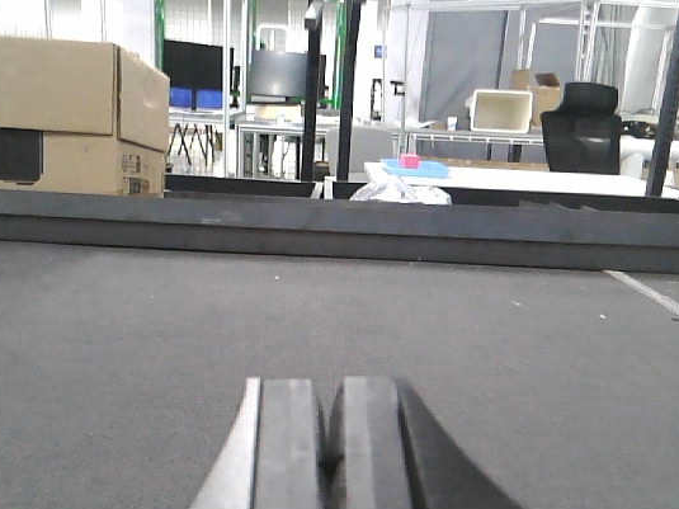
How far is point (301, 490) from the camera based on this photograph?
0.278 feet

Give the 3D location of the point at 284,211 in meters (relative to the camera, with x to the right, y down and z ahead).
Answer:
(-0.078, -0.062, 0.895)

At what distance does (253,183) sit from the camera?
5.587 feet

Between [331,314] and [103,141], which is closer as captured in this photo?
[331,314]

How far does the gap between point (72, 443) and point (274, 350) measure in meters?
0.209

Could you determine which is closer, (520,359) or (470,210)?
(520,359)

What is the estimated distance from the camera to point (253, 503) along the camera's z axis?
8.3 cm

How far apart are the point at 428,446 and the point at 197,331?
1.816 ft

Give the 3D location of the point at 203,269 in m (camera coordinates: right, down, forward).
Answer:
(-0.179, 0.020, 0.823)

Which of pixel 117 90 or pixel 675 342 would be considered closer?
pixel 675 342

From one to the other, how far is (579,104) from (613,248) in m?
1.997

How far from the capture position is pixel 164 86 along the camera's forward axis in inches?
42.69

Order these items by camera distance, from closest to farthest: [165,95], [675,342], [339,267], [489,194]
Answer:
[675,342] < [339,267] < [165,95] < [489,194]

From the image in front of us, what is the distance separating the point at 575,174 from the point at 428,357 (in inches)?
82.91

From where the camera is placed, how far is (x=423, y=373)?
0.562 m

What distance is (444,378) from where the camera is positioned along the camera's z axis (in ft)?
1.823

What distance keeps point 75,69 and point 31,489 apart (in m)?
0.670

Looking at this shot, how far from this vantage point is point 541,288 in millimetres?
824

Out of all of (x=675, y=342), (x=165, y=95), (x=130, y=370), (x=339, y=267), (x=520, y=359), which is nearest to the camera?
(x=130, y=370)

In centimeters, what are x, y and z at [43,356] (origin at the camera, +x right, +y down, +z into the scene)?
(-25.9, 8.9, 55.0)

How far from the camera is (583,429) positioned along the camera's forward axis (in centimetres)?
48.5

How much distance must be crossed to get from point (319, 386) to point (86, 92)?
599 mm

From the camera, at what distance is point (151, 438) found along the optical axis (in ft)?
1.428
